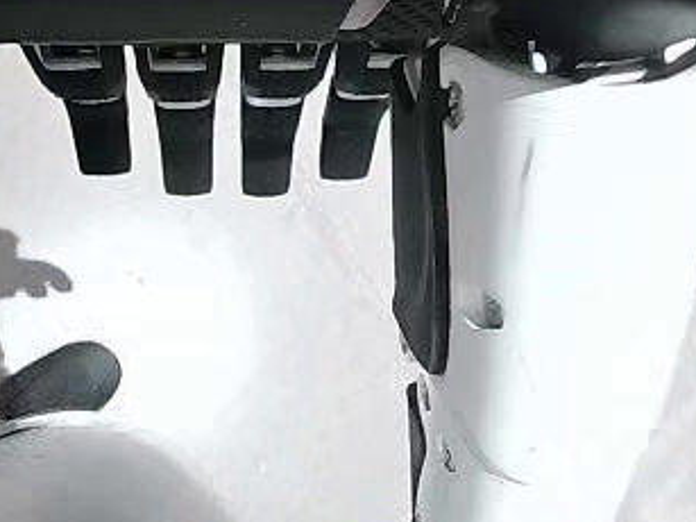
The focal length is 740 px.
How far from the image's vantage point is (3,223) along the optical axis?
47.8cm

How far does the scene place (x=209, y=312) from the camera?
0.55 metres

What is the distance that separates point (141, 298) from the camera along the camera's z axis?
52.6cm

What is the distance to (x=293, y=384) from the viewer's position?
0.59 meters

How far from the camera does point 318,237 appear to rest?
61.0 cm

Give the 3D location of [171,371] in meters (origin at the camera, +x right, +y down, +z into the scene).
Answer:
(-0.133, 0.083, 0.543)

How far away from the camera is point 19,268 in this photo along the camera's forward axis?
1.591 ft

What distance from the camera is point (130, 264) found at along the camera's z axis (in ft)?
1.71

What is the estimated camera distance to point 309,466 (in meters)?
0.60

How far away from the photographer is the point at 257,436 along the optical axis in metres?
0.58
